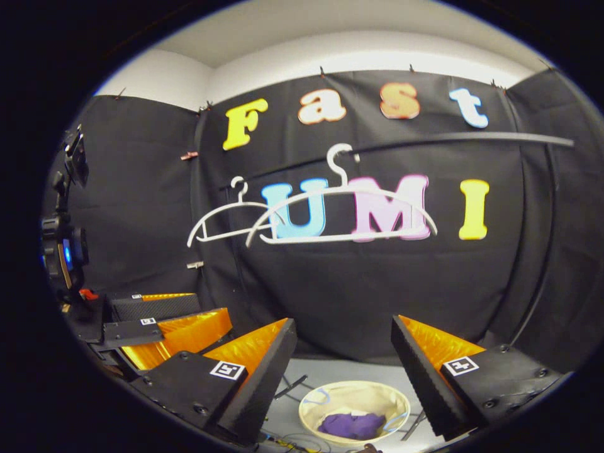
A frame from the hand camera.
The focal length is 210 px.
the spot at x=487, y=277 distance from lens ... 69.1 centimeters
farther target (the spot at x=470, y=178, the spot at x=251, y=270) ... The spot at x=251, y=270
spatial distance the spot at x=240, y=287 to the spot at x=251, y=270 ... 16.9 centimeters
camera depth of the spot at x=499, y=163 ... 58.4 centimeters
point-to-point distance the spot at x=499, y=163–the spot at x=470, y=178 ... 23.4 centimeters
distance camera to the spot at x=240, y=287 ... 111.8 centimeters
